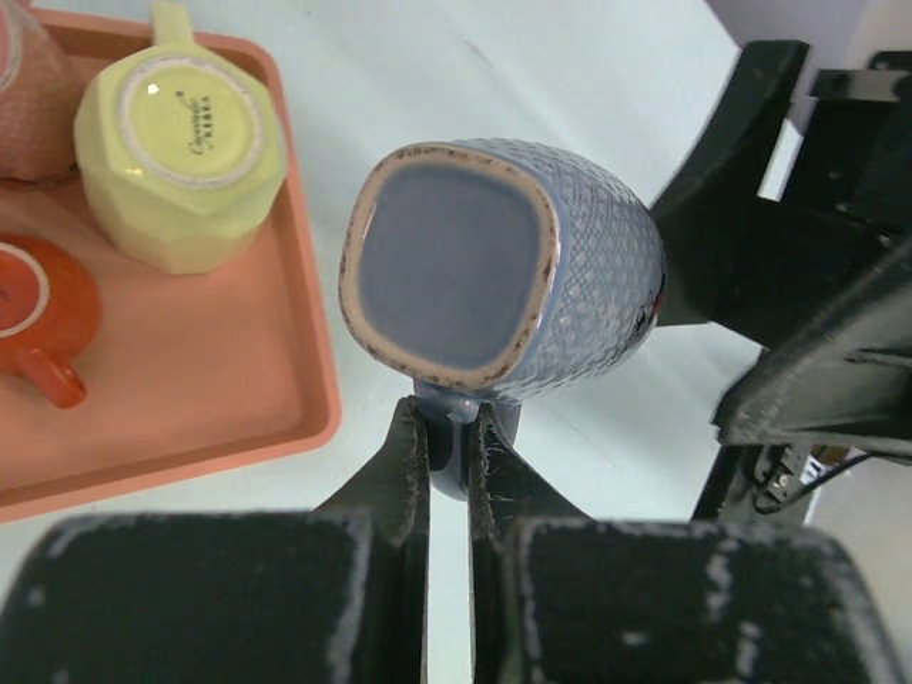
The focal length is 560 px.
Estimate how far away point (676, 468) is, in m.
0.489
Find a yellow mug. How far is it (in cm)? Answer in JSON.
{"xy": [181, 156], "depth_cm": 19.8}
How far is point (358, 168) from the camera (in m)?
0.360
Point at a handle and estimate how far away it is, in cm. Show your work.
Location: (49, 374)
Endpoints: (24, 351), (80, 402)
Apparent size = √((80 − 24)² + (402 − 351)²) = 76 px
Actual size ≈ 3.4 cm
Distance from the camera = focal length × actual size / apparent size = 560 × 3.4 / 76 = 25.1 cm
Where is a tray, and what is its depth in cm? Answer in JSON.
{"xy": [207, 371], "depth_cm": 30.1}
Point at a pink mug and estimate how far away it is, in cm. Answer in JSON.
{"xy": [39, 79], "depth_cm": 20.2}
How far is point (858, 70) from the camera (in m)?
0.183
